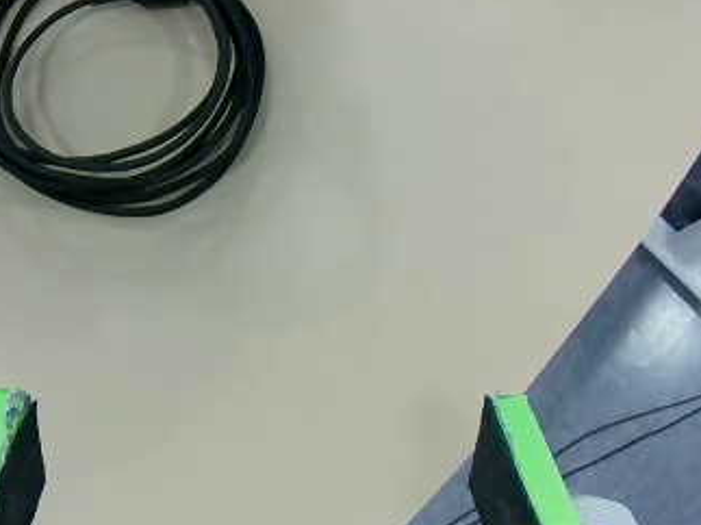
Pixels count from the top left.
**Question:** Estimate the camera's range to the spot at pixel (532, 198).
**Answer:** about 0.385 m

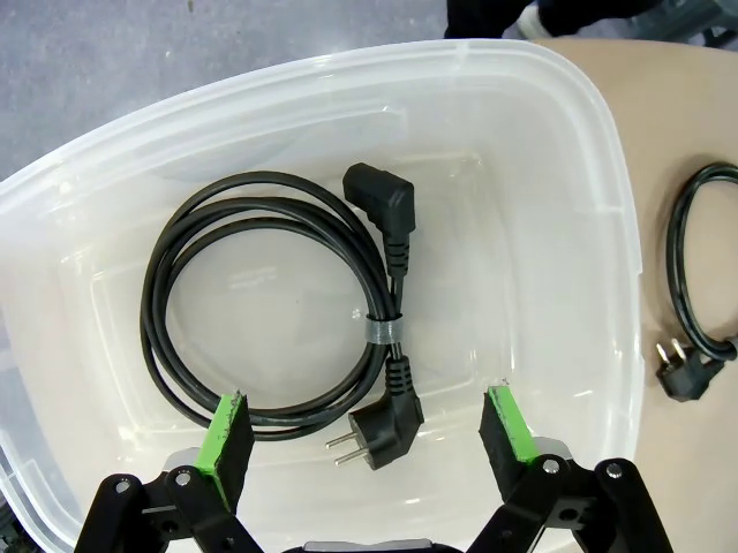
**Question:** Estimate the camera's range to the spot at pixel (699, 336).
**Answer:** about 0.237 m

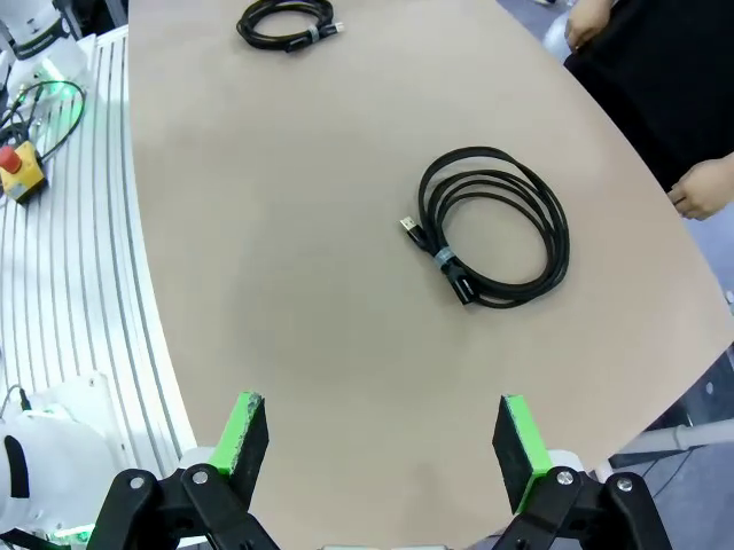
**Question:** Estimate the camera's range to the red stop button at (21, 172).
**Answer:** about 0.501 m

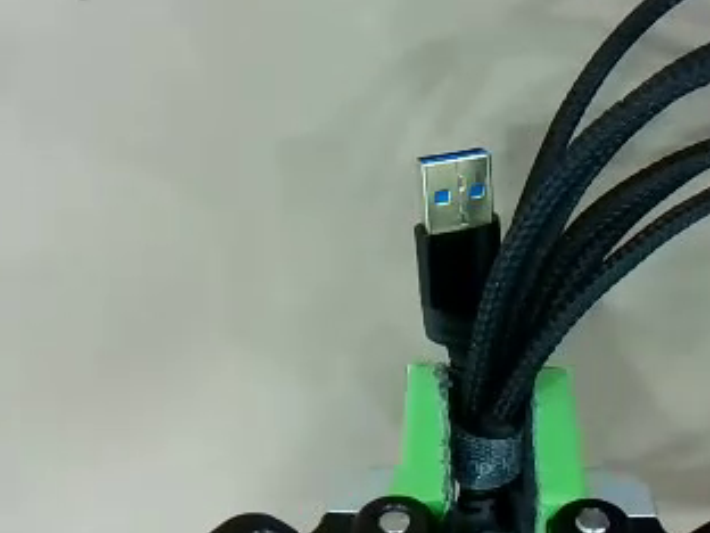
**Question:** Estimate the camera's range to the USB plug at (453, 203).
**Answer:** about 0.127 m

